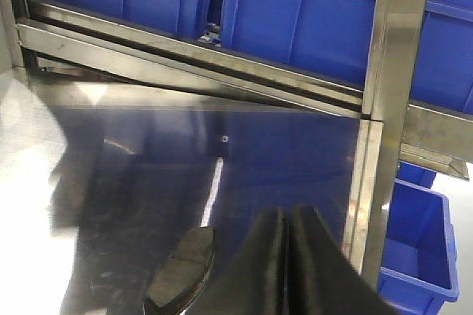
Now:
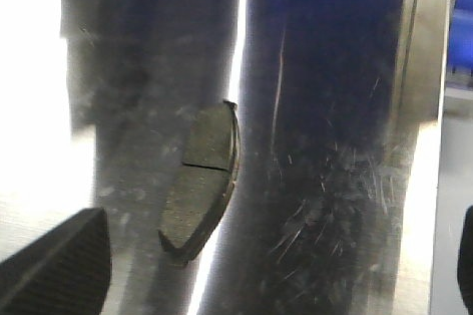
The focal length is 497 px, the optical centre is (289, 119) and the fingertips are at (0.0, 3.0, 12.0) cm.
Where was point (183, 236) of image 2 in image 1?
[165, 300]
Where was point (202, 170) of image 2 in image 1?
[188, 262]
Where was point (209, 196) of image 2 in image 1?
[190, 278]
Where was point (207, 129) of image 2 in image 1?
[196, 239]
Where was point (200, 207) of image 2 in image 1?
[182, 284]
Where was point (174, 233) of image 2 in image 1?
[159, 297]
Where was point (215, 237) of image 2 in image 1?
[188, 311]
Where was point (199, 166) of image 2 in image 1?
[186, 260]
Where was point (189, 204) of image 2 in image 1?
[174, 281]
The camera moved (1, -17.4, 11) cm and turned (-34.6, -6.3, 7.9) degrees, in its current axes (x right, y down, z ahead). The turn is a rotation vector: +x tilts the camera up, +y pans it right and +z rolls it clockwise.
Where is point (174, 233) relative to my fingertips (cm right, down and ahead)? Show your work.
Match in image 1: (159, 297)
Lens distortion: small
Without the rotation = (159, 297) rotated by (34.6, 6.3, -7.9) degrees = (224, -1)
Shift in y = -1 − 233 = -234 px
Pixels from centre = -1 − 119 = -120 px
Depth = (focal length × move down − pixels from centre × move ahead) / shift = (497 × (-17.4) − (-120) × 11) / (-234) = (-8647.8 − (-1320)) / (-234) = -7327.8 / (-234) = 31.3 cm
Right of the camera = (x − centre x) × depth / focal length = (174 − 289) × 31.3 / 497 = -7.2 cm
Down from the camera = (y − centre y) × depth / focal length = (233 − 119) × 31.3 / 497 = 7.2 cm
From the fingertips = (right, down, depth) − fingertips = (-7.2, 7.2, 31.3) − (0.0, 3.0, 12.0) = (-7.2, 4.2, 19.3) cm
Would closing now pinch that exact spot? no
